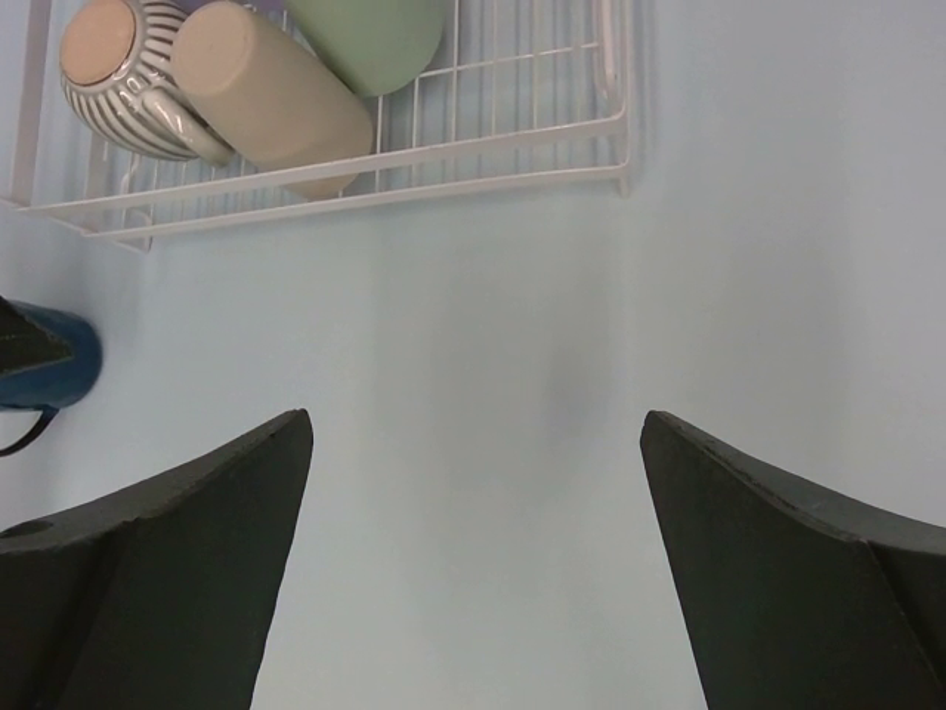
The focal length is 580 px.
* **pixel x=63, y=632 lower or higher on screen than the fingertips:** lower
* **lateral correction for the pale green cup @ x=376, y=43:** left
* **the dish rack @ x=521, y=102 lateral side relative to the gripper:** right
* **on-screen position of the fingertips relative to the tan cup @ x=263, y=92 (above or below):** below
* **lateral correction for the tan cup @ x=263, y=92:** left
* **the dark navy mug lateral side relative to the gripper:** left
